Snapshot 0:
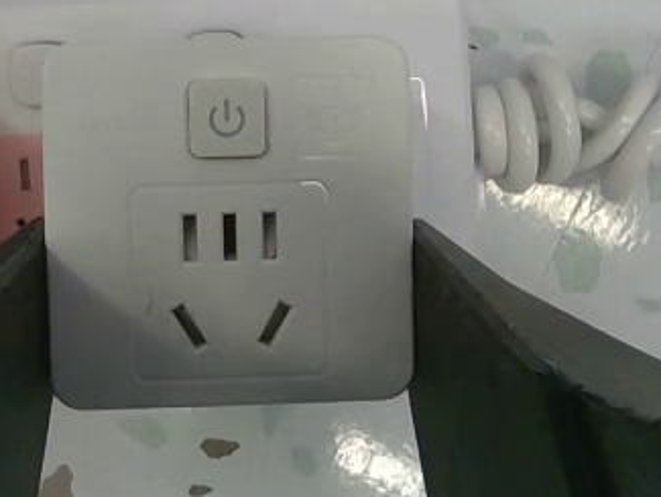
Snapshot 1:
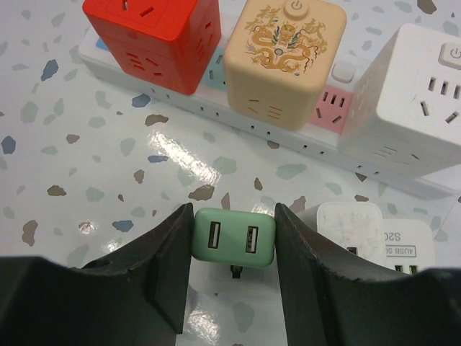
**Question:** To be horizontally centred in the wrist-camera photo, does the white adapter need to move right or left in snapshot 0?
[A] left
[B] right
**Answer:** B

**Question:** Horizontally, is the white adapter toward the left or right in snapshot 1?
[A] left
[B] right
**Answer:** B

